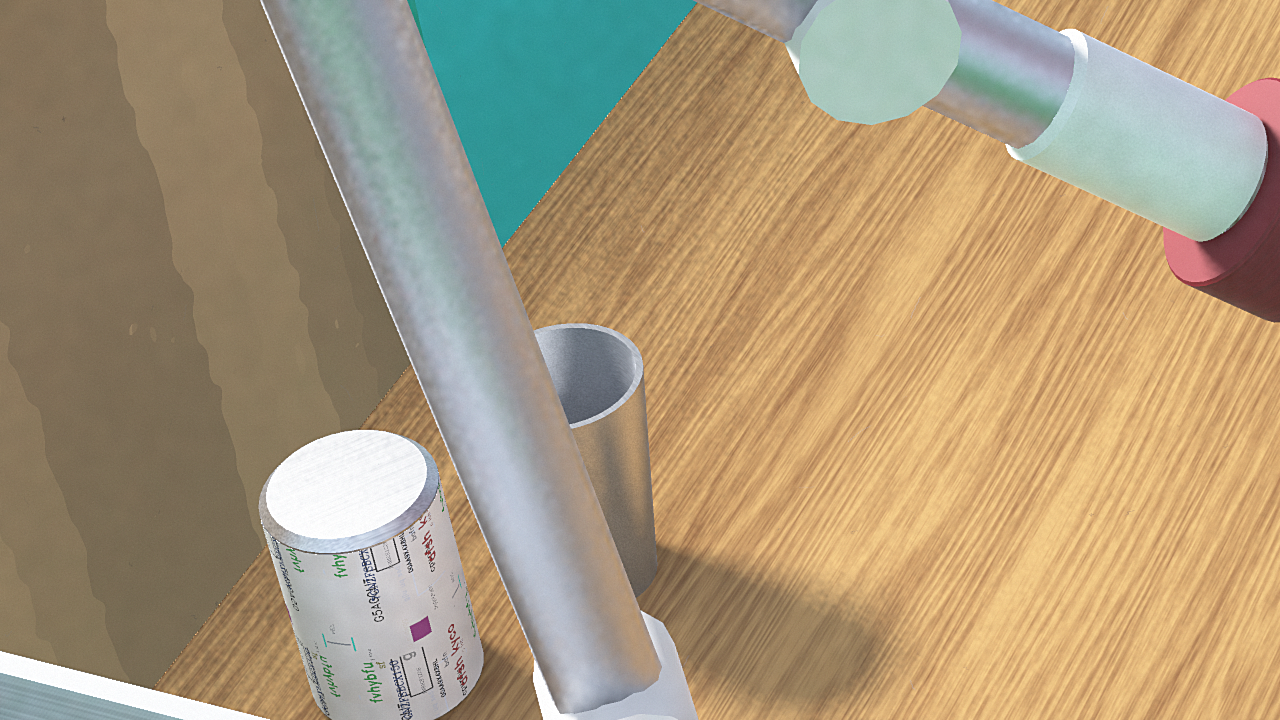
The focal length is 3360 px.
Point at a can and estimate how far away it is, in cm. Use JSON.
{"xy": [372, 577], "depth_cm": 133.8}
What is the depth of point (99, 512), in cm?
187.4
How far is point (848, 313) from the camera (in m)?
1.568
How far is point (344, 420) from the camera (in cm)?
209.5
